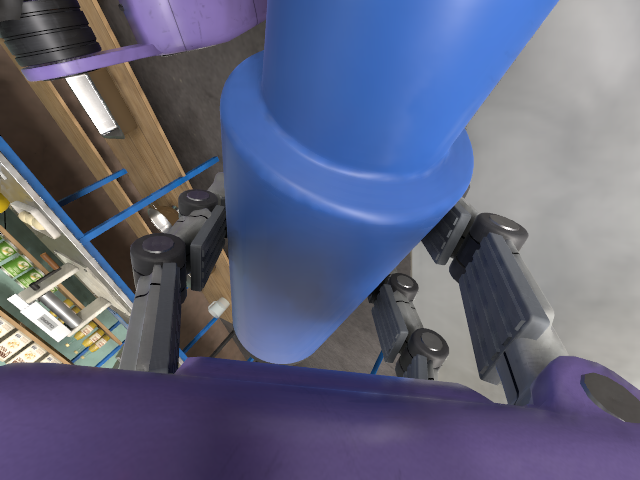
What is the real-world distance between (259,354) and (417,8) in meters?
0.201

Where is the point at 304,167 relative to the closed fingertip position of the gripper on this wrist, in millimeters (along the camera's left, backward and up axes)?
(0, 78, 8)

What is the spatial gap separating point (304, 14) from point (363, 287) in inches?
3.18

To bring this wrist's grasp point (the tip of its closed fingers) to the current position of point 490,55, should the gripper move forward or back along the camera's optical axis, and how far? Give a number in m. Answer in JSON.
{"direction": "back", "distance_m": 0.096}

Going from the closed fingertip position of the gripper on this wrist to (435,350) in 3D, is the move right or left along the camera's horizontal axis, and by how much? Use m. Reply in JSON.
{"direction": "right", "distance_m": 0.047}

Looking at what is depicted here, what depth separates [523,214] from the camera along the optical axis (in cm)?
18.8

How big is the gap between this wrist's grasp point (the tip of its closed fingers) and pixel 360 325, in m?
2.106

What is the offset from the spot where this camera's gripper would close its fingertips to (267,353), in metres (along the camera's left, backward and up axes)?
(0.030, -0.046, -0.081)

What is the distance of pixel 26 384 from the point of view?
0.026 metres

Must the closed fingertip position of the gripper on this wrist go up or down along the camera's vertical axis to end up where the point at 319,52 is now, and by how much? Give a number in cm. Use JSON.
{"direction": "up", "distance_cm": 2.4}

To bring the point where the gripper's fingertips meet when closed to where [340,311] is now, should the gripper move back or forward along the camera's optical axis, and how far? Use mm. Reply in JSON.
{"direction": "back", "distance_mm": 20}

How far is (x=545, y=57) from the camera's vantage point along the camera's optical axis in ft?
0.456

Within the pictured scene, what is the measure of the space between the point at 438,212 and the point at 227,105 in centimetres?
5.9

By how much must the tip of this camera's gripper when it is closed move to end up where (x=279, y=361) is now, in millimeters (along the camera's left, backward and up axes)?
(24, -60, -92)

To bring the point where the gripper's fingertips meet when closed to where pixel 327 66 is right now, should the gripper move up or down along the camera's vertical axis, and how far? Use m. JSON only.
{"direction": "up", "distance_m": 0.022}

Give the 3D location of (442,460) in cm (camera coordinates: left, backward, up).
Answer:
(-1.1, -2.8, -2.0)

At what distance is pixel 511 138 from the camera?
166 mm

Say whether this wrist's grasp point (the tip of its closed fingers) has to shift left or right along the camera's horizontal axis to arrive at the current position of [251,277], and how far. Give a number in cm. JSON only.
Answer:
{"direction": "left", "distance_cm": 2.3}

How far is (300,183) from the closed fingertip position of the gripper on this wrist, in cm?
7.9

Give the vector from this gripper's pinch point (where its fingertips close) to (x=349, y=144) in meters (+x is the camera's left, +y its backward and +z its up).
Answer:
(-0.010, 0.082, 0.011)
